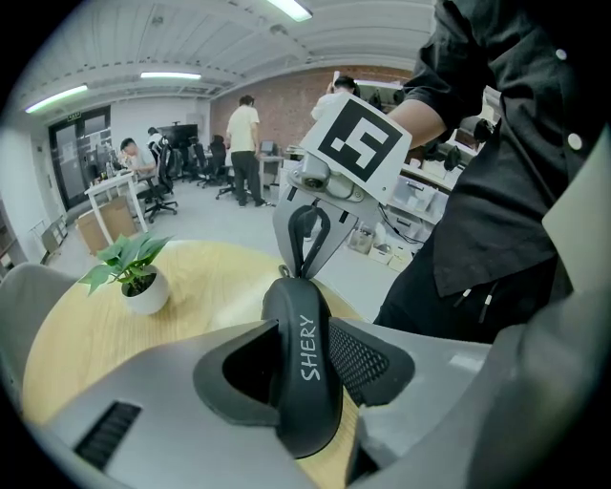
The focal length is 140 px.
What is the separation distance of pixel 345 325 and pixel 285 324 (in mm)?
48

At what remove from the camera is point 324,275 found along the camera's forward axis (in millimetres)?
1262

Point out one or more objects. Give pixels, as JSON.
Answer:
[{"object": "dark grey glasses case", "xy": [305, 377]}]

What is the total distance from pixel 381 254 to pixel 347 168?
5.043 ft

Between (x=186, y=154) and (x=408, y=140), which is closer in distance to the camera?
(x=408, y=140)

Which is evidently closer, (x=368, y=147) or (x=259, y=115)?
(x=368, y=147)

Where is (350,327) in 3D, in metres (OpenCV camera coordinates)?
(0.034, 0.058, 0.094)

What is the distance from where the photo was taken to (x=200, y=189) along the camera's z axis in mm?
2754

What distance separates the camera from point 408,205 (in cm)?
131.7

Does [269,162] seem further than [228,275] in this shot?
Yes

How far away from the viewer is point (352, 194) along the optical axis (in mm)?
141

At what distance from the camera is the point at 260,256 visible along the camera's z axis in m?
0.252

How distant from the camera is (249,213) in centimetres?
207.1

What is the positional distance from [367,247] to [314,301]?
5.110 ft

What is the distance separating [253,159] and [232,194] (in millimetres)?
1052

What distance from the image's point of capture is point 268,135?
2.648 metres

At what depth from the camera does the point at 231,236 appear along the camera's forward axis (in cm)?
156.7

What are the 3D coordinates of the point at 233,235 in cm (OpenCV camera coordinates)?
(-82.7, -13.2, 158.1)
